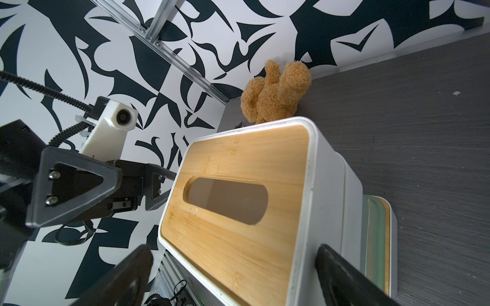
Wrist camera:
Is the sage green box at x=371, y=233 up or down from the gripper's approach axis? down
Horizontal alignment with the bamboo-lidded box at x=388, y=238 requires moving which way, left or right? right
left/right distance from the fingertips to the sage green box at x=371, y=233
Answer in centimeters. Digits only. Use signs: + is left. -16.3
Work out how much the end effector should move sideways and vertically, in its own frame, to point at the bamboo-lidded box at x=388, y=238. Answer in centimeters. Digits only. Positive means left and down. (-19.6, 10.2)
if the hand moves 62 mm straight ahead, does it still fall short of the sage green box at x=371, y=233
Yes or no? yes
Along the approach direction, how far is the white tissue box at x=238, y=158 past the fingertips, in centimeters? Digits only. 7.6
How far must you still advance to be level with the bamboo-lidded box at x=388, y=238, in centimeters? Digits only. 9.2
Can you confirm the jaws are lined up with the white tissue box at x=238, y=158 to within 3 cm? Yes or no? yes
